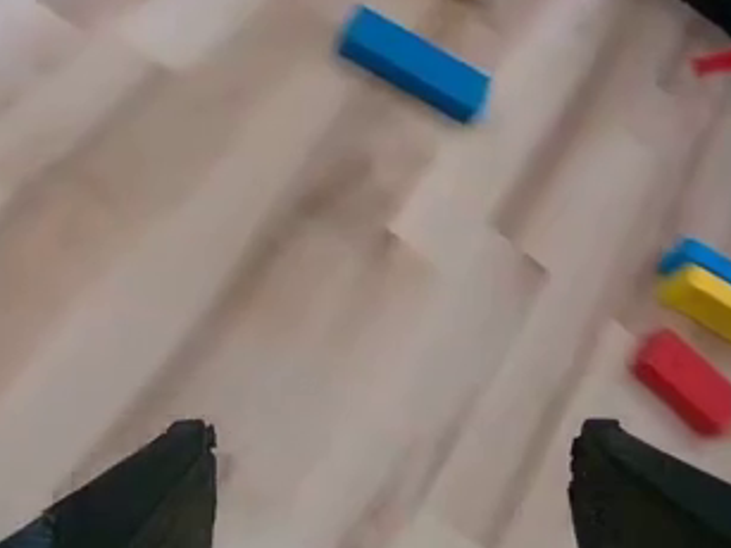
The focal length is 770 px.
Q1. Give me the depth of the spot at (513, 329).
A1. 41 cm.

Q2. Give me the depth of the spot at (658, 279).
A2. 46 cm.

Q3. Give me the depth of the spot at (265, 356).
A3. 36 cm.

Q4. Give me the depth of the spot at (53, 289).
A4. 33 cm.

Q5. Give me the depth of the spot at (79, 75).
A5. 38 cm.

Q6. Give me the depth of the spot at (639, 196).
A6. 49 cm.

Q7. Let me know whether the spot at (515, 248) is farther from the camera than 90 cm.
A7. No.

